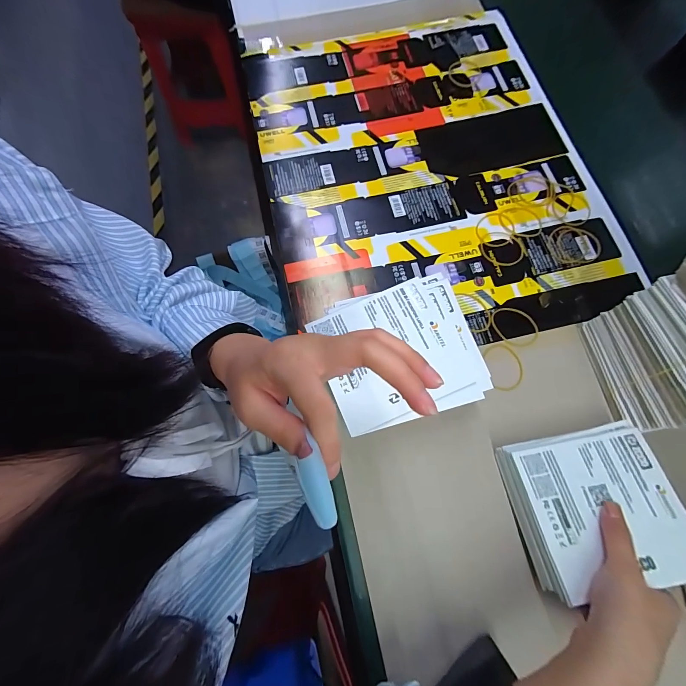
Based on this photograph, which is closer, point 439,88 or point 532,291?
point 532,291

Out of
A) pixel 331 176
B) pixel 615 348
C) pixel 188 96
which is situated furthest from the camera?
pixel 188 96

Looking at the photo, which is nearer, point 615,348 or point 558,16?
point 615,348

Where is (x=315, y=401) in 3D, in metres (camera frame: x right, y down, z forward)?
(-0.013, 0.028, 0.157)

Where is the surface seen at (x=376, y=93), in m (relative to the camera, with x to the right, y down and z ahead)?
(0.047, -0.354, 0.456)

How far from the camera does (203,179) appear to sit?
4.662 ft

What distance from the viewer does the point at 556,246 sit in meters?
0.390

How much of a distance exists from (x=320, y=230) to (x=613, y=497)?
15.24 inches

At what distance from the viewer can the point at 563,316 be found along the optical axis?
36.8 centimetres

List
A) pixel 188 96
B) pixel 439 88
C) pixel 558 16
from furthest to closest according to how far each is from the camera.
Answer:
pixel 188 96 > pixel 558 16 > pixel 439 88

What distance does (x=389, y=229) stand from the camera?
39.5 cm

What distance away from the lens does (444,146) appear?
0.433 m

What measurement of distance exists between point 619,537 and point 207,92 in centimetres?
167.6

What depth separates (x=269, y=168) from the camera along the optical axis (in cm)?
41.6

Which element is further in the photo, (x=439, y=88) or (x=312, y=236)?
(x=439, y=88)

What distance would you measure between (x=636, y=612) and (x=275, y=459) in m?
0.313

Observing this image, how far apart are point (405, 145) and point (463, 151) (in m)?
0.076

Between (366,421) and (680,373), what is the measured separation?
0.257 metres

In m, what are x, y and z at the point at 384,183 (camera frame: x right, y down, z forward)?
(0.052, -0.204, 0.413)

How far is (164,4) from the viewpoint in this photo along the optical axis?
0.991 metres

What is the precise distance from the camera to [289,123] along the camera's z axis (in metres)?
0.439

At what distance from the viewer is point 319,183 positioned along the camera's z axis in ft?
1.363

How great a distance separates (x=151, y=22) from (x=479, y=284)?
4.723 feet
